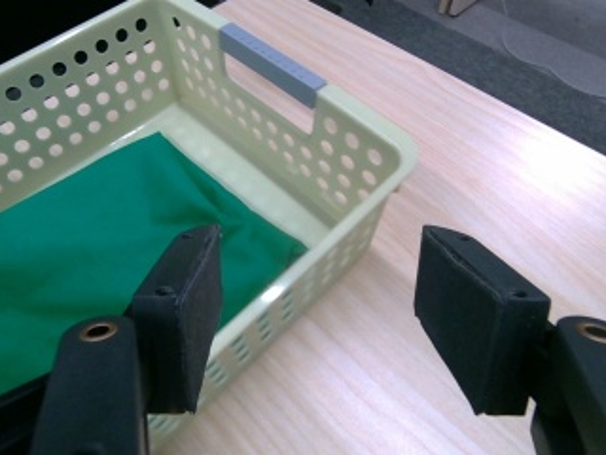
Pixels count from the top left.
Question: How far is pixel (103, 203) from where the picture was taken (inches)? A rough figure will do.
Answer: 10

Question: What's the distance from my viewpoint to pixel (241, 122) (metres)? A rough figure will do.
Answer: 0.28

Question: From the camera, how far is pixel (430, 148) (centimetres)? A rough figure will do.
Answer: 30

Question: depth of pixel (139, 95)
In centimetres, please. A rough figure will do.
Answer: 29

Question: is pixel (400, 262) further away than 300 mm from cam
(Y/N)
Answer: N

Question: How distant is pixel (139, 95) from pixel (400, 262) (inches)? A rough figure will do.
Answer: 9

